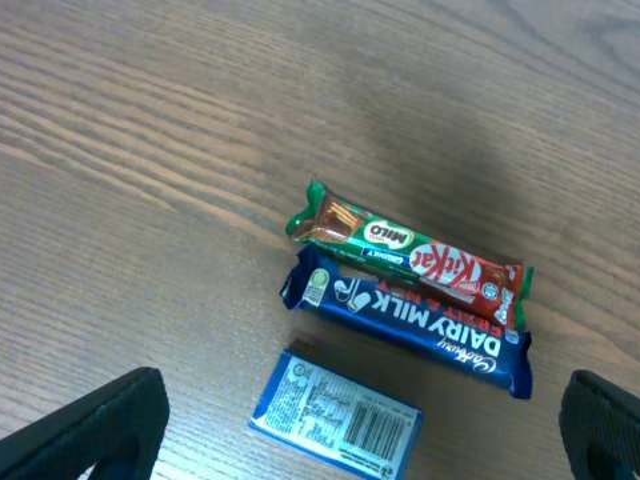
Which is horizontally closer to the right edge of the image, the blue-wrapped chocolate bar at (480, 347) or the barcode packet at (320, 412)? The blue-wrapped chocolate bar.
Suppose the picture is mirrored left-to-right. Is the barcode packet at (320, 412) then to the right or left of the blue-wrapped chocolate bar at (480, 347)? Right.
